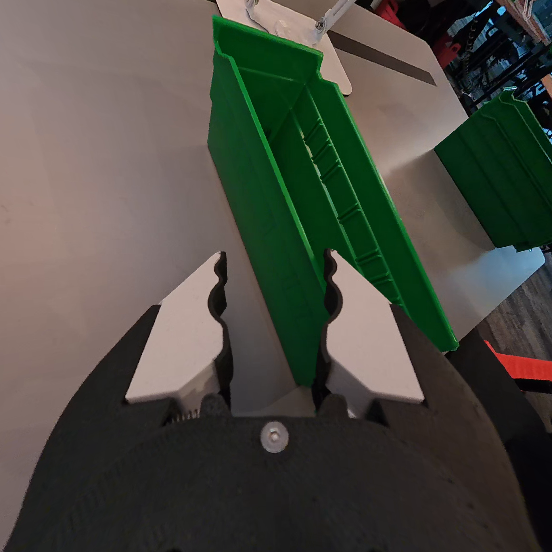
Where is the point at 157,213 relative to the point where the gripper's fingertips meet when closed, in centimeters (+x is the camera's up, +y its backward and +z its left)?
(4.0, -5.4, 10.6)

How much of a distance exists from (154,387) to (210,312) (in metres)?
0.03

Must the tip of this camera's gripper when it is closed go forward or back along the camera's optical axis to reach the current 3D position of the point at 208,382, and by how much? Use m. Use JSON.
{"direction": "back", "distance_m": 0.083}

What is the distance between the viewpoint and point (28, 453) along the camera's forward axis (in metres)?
0.13

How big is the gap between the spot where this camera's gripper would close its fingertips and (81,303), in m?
0.14

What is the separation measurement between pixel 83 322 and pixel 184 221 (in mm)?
110

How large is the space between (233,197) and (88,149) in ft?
0.41

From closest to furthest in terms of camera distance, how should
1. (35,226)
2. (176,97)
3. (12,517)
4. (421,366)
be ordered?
1. (421,366)
2. (12,517)
3. (35,226)
4. (176,97)

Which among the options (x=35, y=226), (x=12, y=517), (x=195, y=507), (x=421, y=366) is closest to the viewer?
(x=195, y=507)

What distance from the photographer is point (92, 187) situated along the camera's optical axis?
189 mm

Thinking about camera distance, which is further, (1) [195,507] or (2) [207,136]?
(2) [207,136]

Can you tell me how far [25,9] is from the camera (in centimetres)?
20.5

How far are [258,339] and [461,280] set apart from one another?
15.57 inches

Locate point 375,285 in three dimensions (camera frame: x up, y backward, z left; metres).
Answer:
(-0.009, -0.205, -0.088)

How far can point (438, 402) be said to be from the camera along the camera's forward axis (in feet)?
0.19

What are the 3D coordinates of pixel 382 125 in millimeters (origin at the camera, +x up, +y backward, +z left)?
(289, -444, -205)

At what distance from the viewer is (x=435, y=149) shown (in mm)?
515

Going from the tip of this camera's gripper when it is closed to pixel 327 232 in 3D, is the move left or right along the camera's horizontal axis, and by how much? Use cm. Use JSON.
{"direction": "right", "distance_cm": 5.2}

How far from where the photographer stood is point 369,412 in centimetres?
6.3

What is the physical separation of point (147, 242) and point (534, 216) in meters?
0.66

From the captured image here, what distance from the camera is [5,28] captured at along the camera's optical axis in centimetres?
19.4

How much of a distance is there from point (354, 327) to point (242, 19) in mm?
469

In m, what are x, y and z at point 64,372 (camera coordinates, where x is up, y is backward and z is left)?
(-0.063, -0.150, 0.137)

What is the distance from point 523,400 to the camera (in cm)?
40.2

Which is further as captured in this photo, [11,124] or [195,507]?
[11,124]

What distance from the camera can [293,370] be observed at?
8.35 inches

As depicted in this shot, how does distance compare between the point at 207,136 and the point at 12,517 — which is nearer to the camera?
the point at 12,517
